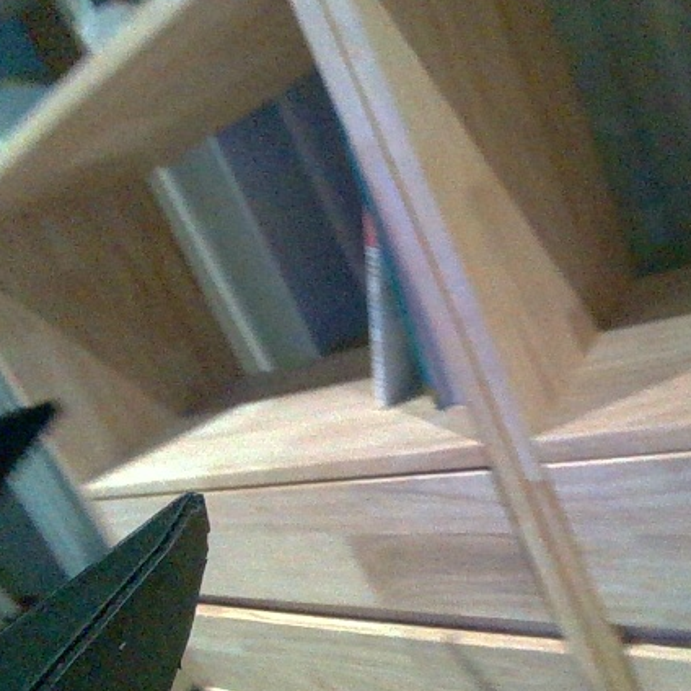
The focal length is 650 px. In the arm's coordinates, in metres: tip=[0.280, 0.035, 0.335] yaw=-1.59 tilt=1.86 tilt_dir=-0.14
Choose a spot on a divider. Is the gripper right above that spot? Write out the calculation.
Divider: at (545, 510)
Where the gripper would land: below the image
Offset right in the image: about 0.022 m
Offset up in the image: about 0.294 m
Image right, in the arm's axes = (cos(yaw), sin(yaw)) = (cos(-1.59), sin(-1.59)) = (-0.019, -1.000)
Image up, in the arm's axes = (-sin(yaw), cos(yaw)) = (1.000, -0.019)
Move = offset right * image right + offset up * image up = 0.022 * (-0.019, -1.000) + 0.294 * (1.000, -0.019) = (0.294, -0.028) m
New position = tip + move = (0.280, 0.035) + (0.294, -0.028) = (0.574, 0.007) m
Length of the move = sqrt(0.294^2 + (-0.028)^2) = 0.295 m
Lined up (within 0.02 m)? 0.295 >= 0.02, so no
